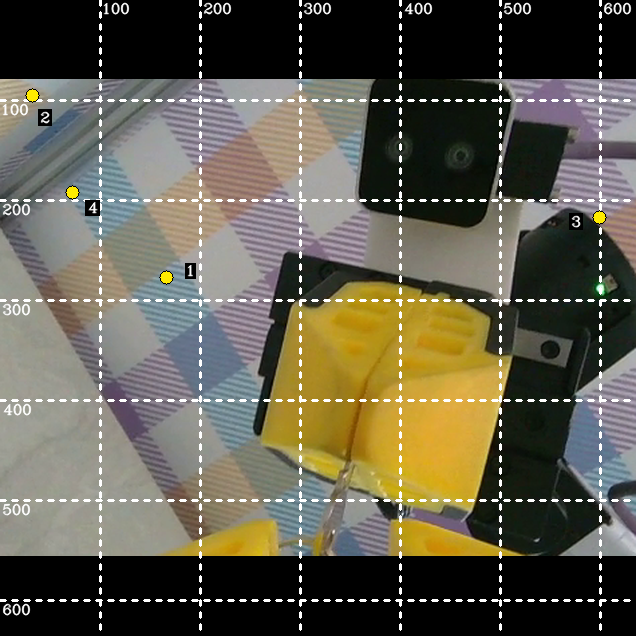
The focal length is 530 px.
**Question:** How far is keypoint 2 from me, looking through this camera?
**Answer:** 64.7 centimeters.

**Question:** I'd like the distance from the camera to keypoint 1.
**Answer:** 74.9 centimeters.

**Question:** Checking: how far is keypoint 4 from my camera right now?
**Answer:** 76.9 centimeters.

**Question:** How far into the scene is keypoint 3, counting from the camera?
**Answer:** 64.2 centimeters.

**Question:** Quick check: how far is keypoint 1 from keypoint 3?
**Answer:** 57.2 centimeters.

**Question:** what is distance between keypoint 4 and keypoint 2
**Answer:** 14.9 centimeters.

